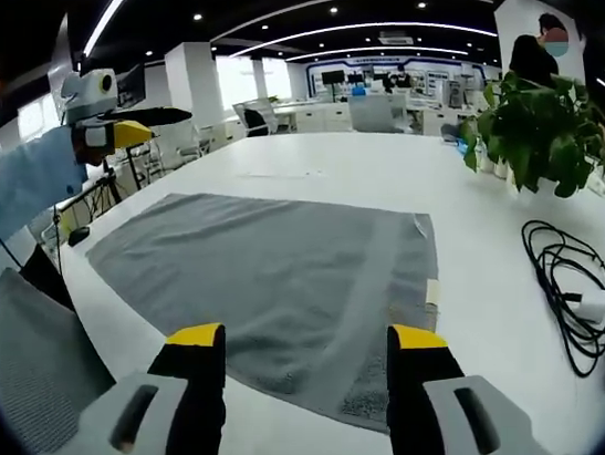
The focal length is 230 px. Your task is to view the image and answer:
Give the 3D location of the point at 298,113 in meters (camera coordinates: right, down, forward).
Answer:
(-0.055, -1.490, 2.803)

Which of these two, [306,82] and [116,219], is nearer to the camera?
[116,219]

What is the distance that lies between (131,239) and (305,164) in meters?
0.515

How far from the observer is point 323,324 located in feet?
0.727

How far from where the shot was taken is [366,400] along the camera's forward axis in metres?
0.148

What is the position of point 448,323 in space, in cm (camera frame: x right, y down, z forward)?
(15.0, 9.9, 19.1)

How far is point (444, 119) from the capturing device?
2.026m

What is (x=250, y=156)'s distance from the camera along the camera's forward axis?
0.875 m

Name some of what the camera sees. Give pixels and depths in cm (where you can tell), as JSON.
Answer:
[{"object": "grey towel", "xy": [267, 259], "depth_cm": 32.3}, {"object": "coiled black cable", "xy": [565, 298]}, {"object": "white table", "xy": [311, 159], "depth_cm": 70.8}, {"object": "potted plant", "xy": [538, 132]}]

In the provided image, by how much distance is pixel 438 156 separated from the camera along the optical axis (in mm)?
627

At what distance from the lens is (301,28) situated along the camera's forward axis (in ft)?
14.429

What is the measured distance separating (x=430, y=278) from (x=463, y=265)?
0.059m

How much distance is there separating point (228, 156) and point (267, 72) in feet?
21.349

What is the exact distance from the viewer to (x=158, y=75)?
3.646 meters

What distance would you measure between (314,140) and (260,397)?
0.965 meters

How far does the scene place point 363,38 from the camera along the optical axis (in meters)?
4.918

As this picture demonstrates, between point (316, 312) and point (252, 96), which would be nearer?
point (316, 312)

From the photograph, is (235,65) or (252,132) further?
(235,65)
